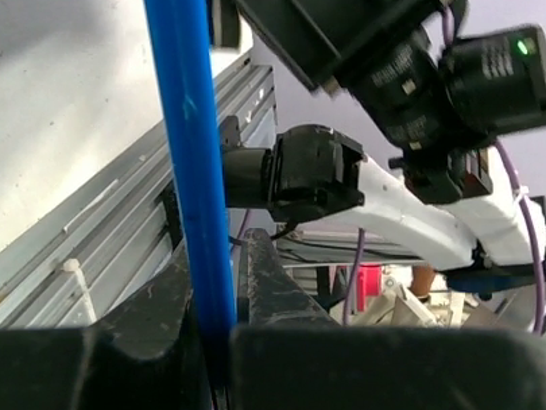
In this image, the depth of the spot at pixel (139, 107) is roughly 401 millimetres.
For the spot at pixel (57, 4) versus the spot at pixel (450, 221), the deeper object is the spot at pixel (450, 221).
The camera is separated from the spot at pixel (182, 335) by 77 millimetres.
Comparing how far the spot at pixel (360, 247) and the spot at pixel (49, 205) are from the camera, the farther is the spot at pixel (360, 247).
